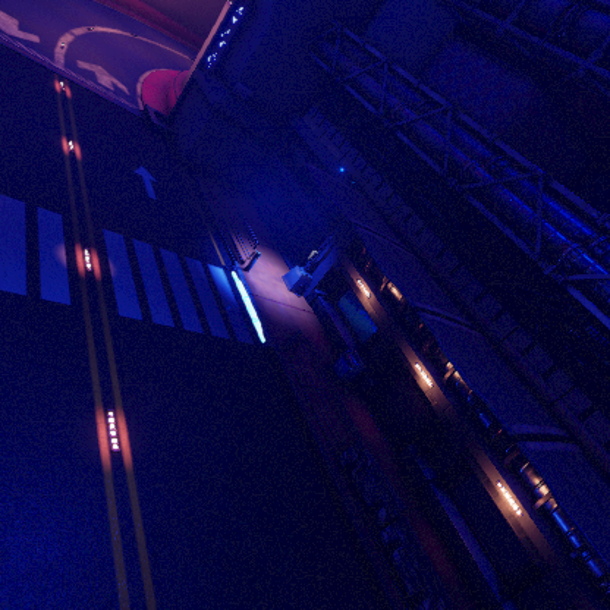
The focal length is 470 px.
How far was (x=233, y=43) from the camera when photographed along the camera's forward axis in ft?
87.8

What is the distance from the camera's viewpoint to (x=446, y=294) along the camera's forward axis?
16.3m

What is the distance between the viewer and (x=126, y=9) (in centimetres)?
5020

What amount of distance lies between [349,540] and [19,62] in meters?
25.9

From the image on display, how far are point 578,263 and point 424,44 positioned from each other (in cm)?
1797

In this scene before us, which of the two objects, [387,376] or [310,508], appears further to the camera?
[387,376]

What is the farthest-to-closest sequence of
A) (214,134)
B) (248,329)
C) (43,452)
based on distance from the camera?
1. (214,134)
2. (248,329)
3. (43,452)

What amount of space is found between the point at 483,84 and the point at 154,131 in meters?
18.4

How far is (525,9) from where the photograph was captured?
20.4 meters

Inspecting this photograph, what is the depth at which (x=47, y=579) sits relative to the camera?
8.33 metres

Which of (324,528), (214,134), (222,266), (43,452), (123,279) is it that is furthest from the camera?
(214,134)

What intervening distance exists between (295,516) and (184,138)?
73.4ft

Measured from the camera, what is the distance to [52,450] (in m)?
10.1

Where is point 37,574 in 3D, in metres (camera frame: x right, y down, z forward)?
(-4.49, 4.58, 8.32)

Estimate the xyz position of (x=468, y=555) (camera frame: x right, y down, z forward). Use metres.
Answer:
(5.27, 8.01, 14.47)

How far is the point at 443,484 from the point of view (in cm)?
1613

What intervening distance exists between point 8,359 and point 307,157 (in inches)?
737

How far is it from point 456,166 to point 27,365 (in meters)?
14.4

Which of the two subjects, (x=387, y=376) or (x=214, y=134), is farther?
(x=214, y=134)

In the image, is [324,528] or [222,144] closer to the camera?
[324,528]

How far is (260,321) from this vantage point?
18.8 m

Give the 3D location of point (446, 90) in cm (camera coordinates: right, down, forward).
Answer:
(745, -1114, 2402)

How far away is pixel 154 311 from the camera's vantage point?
1563cm
